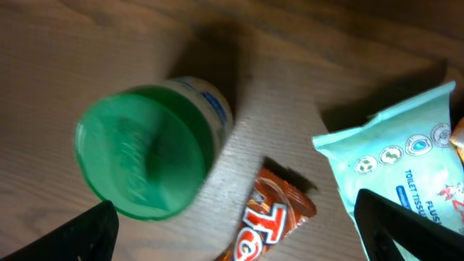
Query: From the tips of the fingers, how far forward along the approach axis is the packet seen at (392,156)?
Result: 2.1 in.
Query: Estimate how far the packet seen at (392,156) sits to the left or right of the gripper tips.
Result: 4.0 in right.
